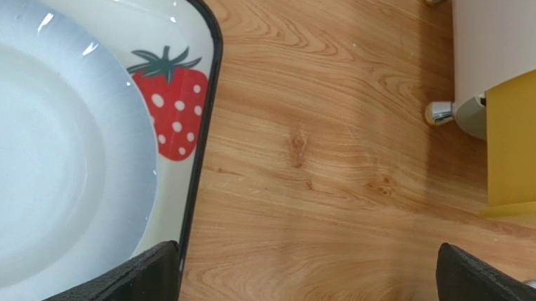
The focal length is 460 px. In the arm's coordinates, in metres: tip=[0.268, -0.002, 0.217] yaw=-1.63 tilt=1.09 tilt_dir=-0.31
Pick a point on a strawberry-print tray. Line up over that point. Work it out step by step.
Strawberry-print tray: pixel (144, 15)
Going straight down, the gripper lands at: (186, 262)
Gap right in the image ≈ -0.043 m
Gap up in the image ≈ 0.179 m
Image right, in the arm's axes = (cos(yaw), sin(yaw)) = (cos(-1.63), sin(-1.63)) = (-0.059, -0.998)
Image up, in the arm's axes = (-sin(yaw), cos(yaw)) = (0.998, -0.059)
Move = gap right · image right + gap up · image up = -0.043 · (-0.059, -0.998) + 0.179 · (0.998, -0.059) = (0.181, 0.032) m
Goal = tip + move = (0.268, -0.002) + (0.181, 0.032) = (0.449, 0.030) m
Length of the move = √(0.181² + 0.032²) = 0.184 m
Already lined up (within 0.02 m)? 0.184 ≥ 0.02, so no
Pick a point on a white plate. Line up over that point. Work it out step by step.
White plate: pixel (3, 139)
Going straight down, the gripper lands at: (186, 262)
Gap right in the image ≈ -0.120 m
Gap up in the image ≈ 0.073 m
Image right, in the arm's axes = (cos(yaw), sin(yaw)) = (cos(-1.63), sin(-1.63)) = (-0.059, -0.998)
Image up, in the arm's axes = (-sin(yaw), cos(yaw)) = (0.998, -0.059)
Move = gap right · image right + gap up · image up = -0.120 · (-0.059, -0.998) + 0.073 · (0.998, -0.059) = (0.080, 0.115) m
Goal = tip + move = (0.268, -0.002) + (0.080, 0.115) = (0.348, 0.113) m
Length of the move = √(0.080² + 0.115²) = 0.140 m
Already lined up (within 0.02 m)? 0.140 ≥ 0.02, so no
